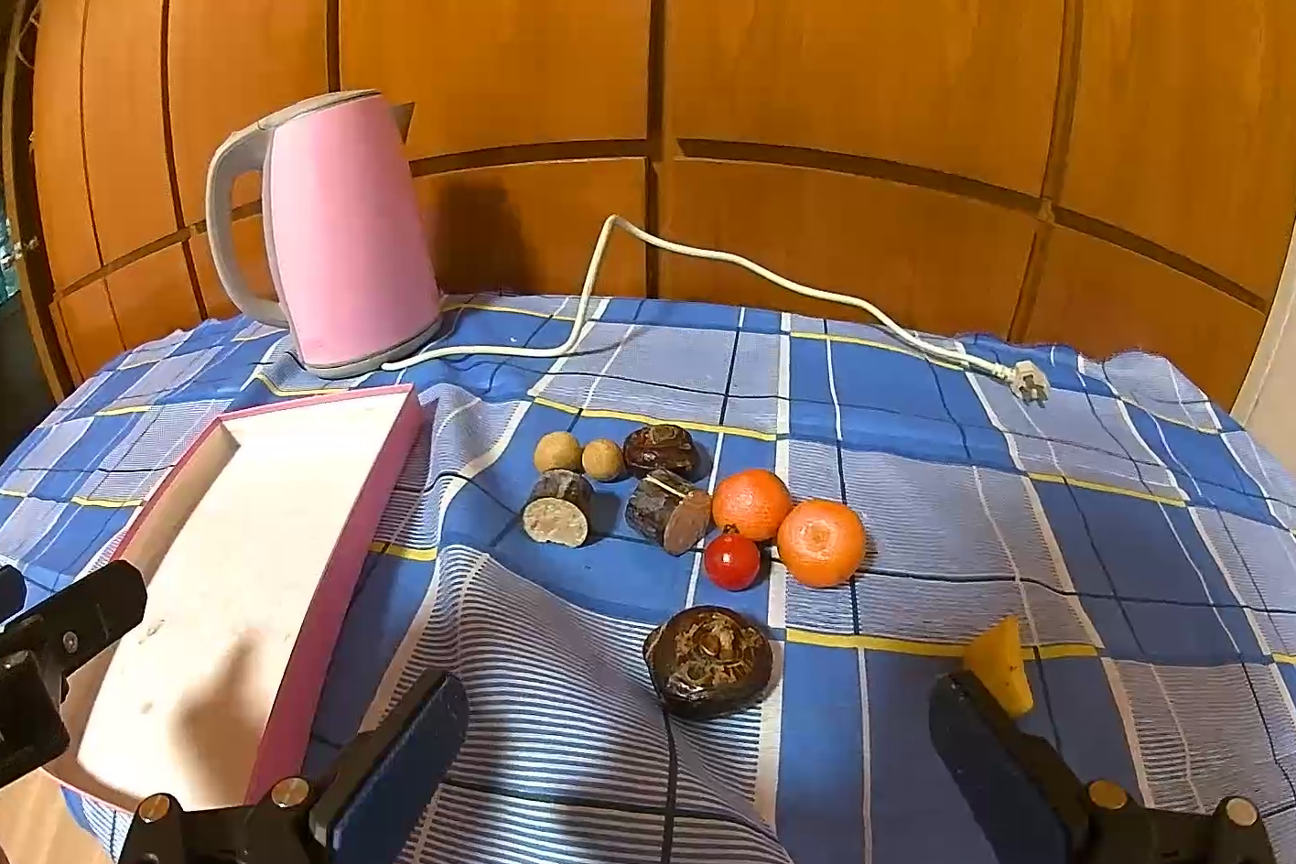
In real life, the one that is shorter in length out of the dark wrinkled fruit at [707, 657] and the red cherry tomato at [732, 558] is the red cherry tomato.
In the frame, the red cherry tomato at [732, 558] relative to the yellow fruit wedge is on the left.
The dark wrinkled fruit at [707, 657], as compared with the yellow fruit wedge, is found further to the left in the image.
